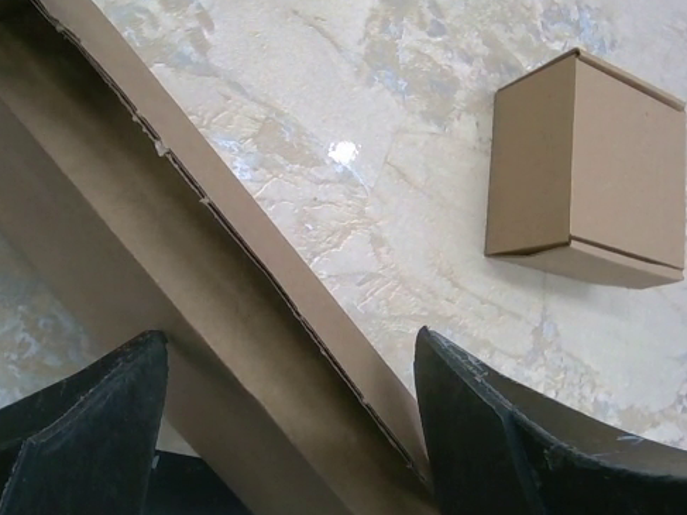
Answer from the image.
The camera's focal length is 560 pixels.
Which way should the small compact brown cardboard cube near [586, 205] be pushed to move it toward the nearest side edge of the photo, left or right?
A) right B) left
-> A
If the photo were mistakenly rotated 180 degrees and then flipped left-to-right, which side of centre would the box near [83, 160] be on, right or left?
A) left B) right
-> A
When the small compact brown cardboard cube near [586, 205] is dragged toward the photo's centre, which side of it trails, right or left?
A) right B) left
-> A
